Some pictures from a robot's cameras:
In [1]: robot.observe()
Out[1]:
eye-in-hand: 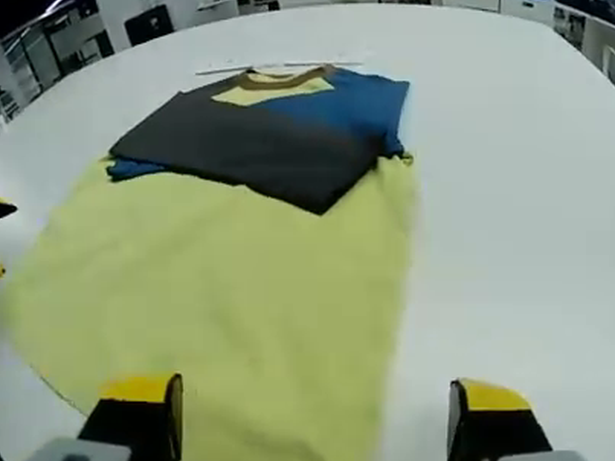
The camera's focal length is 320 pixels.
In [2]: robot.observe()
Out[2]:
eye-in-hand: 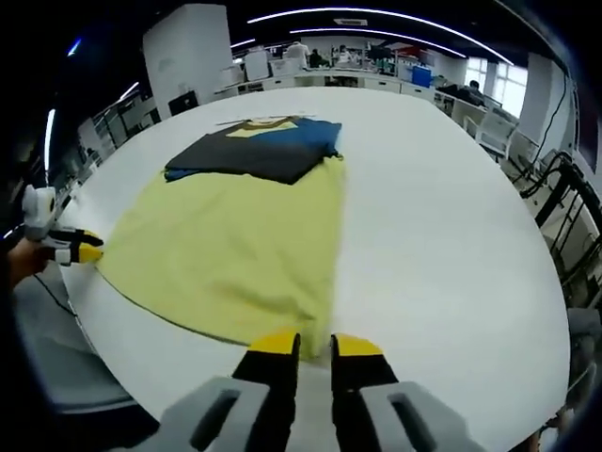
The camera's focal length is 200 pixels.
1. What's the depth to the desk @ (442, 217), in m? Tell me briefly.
The camera is separated from the desk @ (442, 217) by 0.177m.
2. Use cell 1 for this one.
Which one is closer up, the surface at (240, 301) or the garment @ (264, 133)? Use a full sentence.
Weighing the surface at (240, 301) against the garment @ (264, 133) for camera distance, the nearer is the surface at (240, 301).
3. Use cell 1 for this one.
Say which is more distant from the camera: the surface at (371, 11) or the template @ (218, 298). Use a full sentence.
Of the pair the surface at (371, 11) and the template @ (218, 298), the one farther out is the surface at (371, 11).
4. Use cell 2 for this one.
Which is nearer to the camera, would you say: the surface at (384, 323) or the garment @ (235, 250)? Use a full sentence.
Between the surface at (384, 323) and the garment @ (235, 250), the lens is nearest to the surface at (384, 323).
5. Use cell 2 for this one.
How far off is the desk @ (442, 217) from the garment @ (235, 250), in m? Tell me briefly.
The distance from the garment @ (235, 250) to the desk @ (442, 217) is 0.209m.
